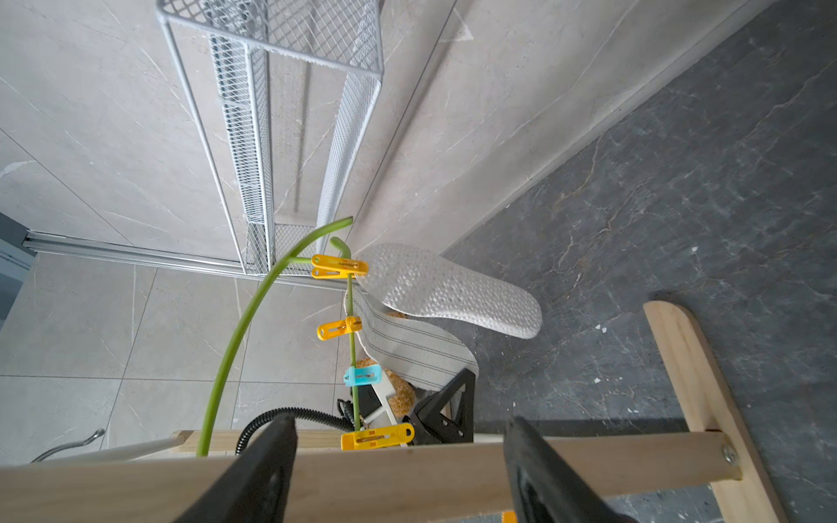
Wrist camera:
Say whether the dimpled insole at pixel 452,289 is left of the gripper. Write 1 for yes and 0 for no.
0

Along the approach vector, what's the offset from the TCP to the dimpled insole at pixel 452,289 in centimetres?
21.3

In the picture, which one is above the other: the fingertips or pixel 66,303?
pixel 66,303

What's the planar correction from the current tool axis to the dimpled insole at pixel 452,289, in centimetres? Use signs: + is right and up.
(5.1, -8.0)

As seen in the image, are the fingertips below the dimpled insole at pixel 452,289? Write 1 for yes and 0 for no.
1

